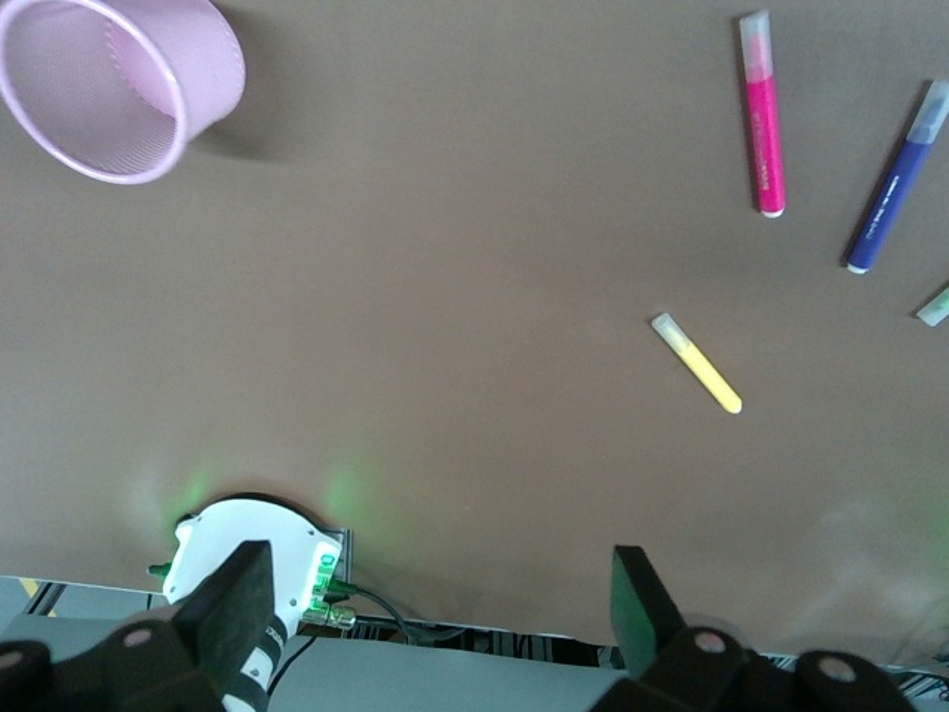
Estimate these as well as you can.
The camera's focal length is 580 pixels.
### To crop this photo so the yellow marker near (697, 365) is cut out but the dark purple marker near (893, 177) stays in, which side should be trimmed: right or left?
Left

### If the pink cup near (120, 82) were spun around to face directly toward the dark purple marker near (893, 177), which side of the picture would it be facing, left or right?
Right

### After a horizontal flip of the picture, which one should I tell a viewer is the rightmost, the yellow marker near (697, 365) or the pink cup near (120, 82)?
The pink cup

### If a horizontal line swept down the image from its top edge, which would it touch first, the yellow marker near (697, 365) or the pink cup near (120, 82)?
The pink cup

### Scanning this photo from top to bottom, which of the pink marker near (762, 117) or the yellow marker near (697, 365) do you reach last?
The yellow marker

